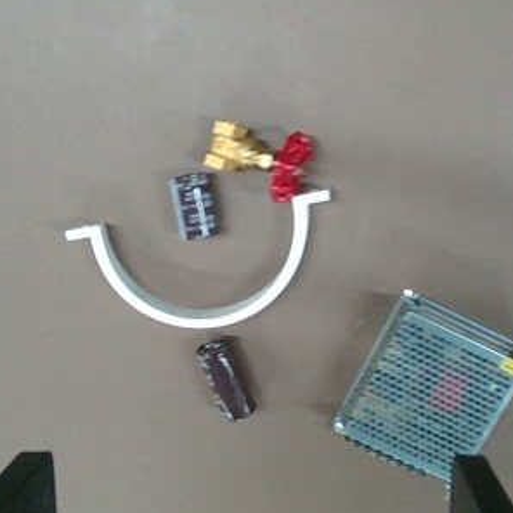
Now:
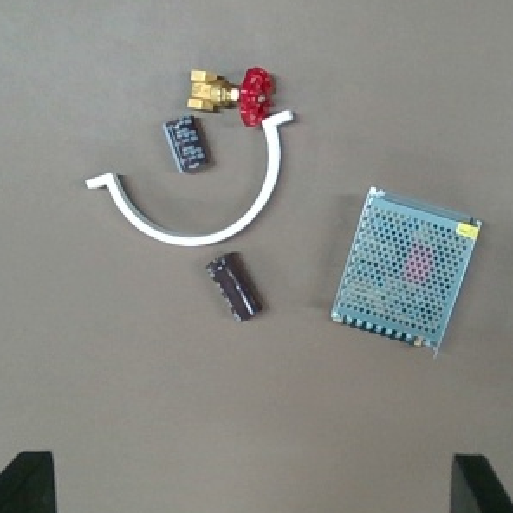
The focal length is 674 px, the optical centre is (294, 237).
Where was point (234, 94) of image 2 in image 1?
[265, 160]
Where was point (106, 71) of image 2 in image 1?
[109, 98]
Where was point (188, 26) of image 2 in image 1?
[219, 61]
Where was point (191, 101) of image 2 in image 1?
[210, 157]
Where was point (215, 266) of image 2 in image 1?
[207, 351]
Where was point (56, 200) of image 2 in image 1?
[25, 240]
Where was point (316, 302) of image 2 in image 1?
[318, 406]
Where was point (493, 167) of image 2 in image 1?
out of view
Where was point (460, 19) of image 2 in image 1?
out of view
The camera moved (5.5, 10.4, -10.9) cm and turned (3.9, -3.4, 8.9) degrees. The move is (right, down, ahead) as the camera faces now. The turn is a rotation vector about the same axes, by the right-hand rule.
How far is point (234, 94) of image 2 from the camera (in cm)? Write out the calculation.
In image 1: (265, 160)
Lens distortion: small
With the camera's turn undone = (265, 160) rotated by (-3.9, 3.4, -8.9) degrees = (297, 208)
Disparity in y = 208 - 94 = 114 px
Pixels from centre = 208 - 237 = -29 px
Depth = (focal length * move down - pixels from centre * move ahead) / disparity = (674 * 10.4 - (-29) * (-10.9)) / 114 = (7009.6 - 316.1) / 114 = 6693.5 / 114 = 58.7 cm
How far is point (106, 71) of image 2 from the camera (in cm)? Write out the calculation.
In image 1: (109, 98)
Lens distortion: small
With the camera's turn undone = (109, 98) rotated by (-3.9, 3.4, -8.9) degrees = (138, 173)
Disparity in y = 173 - 71 = 102 px
Pixels from centre = 173 - 237 = -64 px
Depth = (focal length * move down - pixels from centre * move ahead) / disparity = (674 * 10.4 - (-64) * (-10.9)) / 102 = (7009.6 - 697.6) / 102 = 6312 / 102 = 61.9 cm
